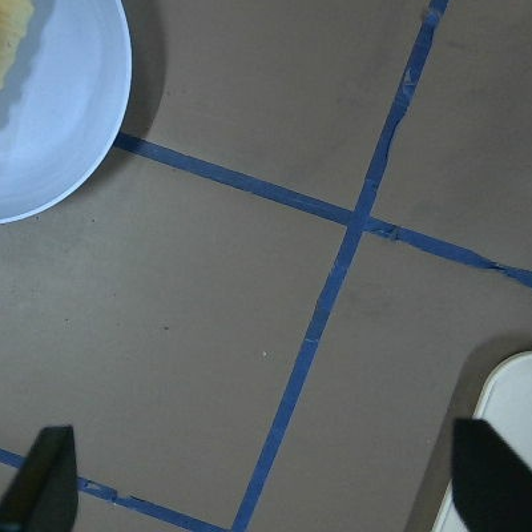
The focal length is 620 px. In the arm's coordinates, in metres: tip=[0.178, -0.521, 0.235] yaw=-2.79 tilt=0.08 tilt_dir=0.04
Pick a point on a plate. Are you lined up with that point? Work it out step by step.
Plate: pixel (56, 119)
Spot straight below the gripper: (262, 270)
Error right in the image ≈ -0.129 m
Error up in the image ≈ 0.099 m
Image right, in the arm's axes = (cos(yaw), sin(yaw)) = (cos(-2.79), sin(-2.79)) = (-0.939, -0.344)
Image up, in the arm's axes = (-sin(yaw), cos(yaw)) = (0.344, -0.939)
Move = error right × image right + error up × image up = -0.129 × (-0.939, -0.344) + 0.099 × (0.344, -0.939) = (0.155, -0.049) m
Target = tip + move = (0.178, -0.521) + (0.155, -0.049) = (0.333, -0.570) m
Length of the move = √(0.155² + (-0.049)²) = 0.163 m
Lined up (within 0.02 m)? 0.163 ≥ 0.02, so no
